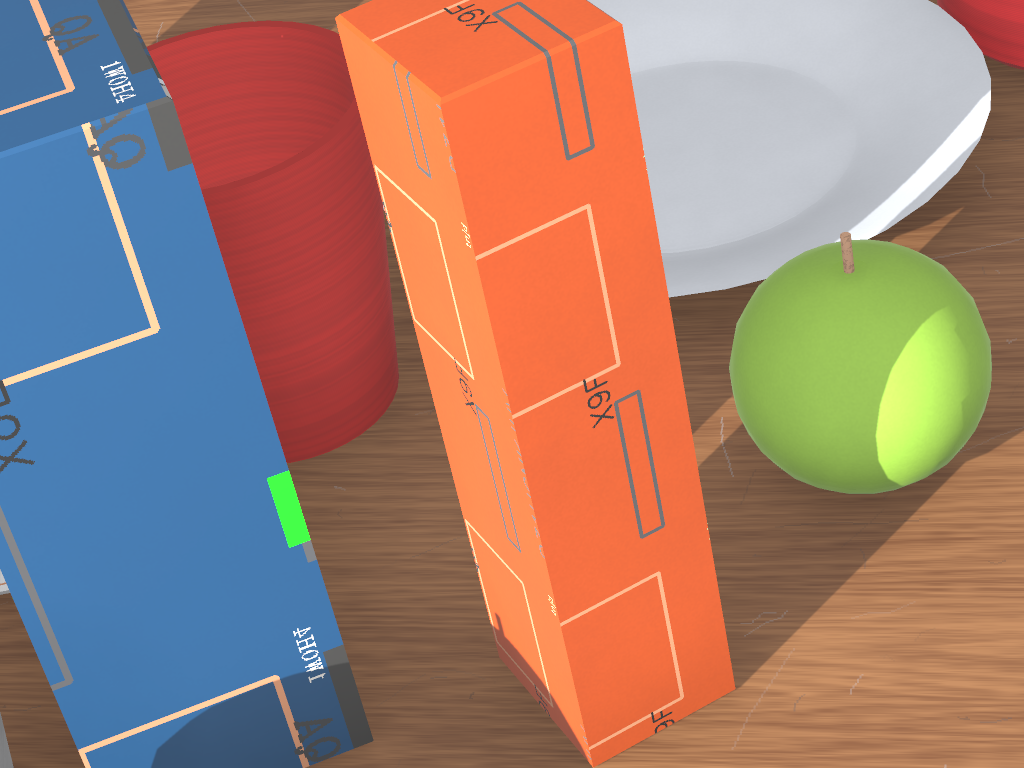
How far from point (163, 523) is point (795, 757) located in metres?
0.15

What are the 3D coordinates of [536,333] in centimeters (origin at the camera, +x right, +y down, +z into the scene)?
(0.5, -1.0, 43.6)

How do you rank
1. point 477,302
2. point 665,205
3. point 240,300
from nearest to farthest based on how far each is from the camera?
point 477,302 → point 240,300 → point 665,205

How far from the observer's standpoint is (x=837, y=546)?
1.793 feet

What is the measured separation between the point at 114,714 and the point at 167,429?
73 mm

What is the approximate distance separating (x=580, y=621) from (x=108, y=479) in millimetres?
102

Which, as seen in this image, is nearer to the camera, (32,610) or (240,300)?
(32,610)

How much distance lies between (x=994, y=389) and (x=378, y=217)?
163 millimetres

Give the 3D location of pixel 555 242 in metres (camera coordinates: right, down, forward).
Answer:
(0.008, -0.026, 0.428)

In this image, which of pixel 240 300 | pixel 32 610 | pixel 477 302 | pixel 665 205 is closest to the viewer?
pixel 477 302

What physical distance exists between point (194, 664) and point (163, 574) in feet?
0.09

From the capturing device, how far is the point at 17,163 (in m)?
0.41

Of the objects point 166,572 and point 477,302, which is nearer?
point 477,302

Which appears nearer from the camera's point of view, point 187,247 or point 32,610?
point 187,247

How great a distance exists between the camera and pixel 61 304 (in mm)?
434

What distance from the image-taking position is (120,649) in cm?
48.3

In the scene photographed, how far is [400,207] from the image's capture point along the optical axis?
0.45 metres

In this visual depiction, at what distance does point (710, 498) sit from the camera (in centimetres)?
56.8

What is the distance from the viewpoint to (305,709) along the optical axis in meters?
0.51

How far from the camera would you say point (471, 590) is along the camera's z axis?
55.7 centimetres

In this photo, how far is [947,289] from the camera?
1.754 feet

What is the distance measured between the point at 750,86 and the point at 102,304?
0.32 m

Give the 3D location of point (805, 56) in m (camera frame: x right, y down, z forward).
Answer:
(0.091, -0.102, 0.713)
